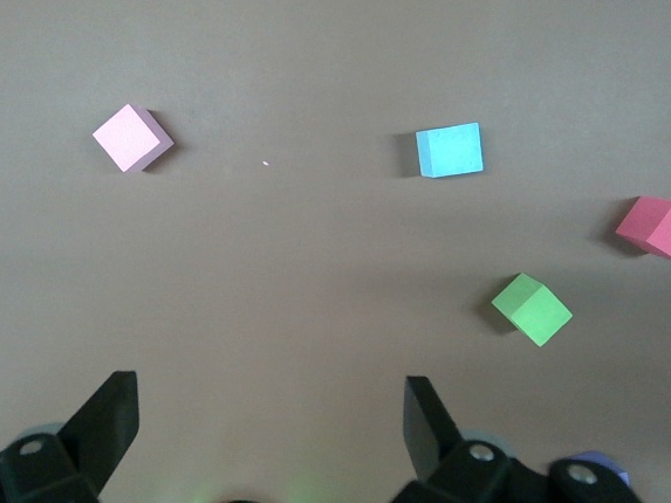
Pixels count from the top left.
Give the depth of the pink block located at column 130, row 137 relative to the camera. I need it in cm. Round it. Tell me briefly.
The pink block located at column 130, row 137 sits 56 centimeters from the camera.

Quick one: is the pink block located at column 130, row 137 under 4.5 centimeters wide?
no

